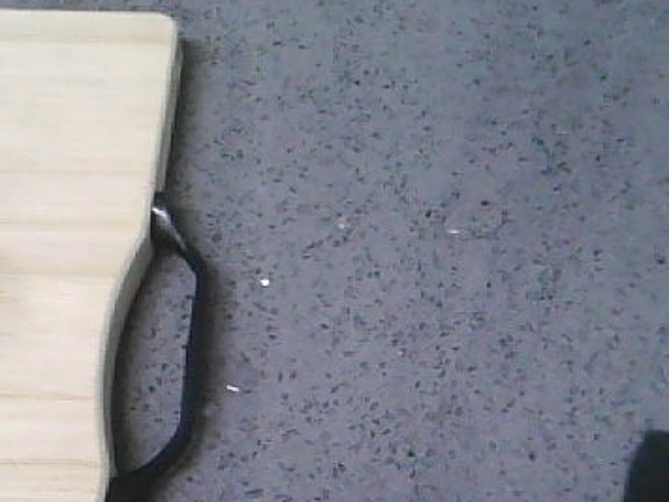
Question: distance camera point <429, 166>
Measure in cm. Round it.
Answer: It's roughly 33 centimeters from the lens.

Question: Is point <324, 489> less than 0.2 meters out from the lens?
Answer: Nope

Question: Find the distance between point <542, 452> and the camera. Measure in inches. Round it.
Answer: Roughly 11 inches.

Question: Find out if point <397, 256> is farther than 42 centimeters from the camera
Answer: Nope

